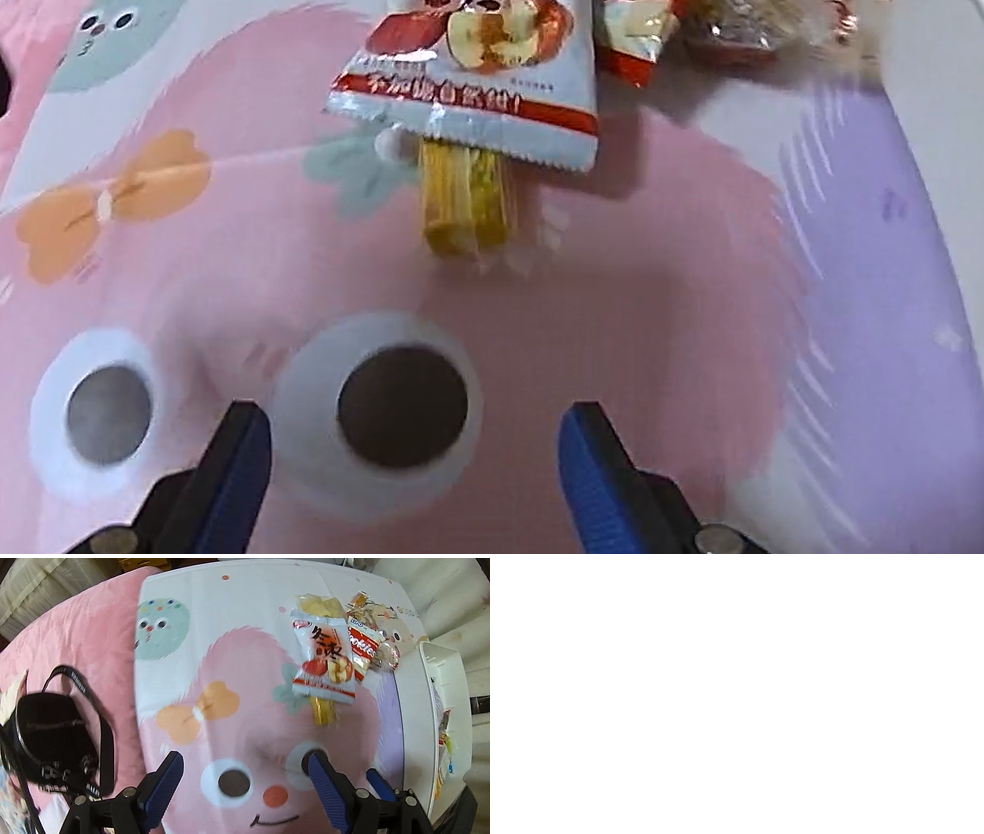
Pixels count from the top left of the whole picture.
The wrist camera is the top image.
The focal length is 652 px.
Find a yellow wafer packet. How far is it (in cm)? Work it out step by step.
Position in the image: (466, 199)
Edges: (461, 145), (468, 255)
Span in pixels = sqrt((468 - 461)**2 + (255 - 145)**2) = 110 px
Actual span ~ 3.8 cm
Distance = focal length * actual span / span in pixels = 652 * 3.8 / 110 = 22.5 cm
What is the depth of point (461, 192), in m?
0.213
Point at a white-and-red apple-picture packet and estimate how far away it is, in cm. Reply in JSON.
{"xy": [475, 38], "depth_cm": 21.5}
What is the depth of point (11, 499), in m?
0.208
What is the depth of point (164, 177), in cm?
27.3
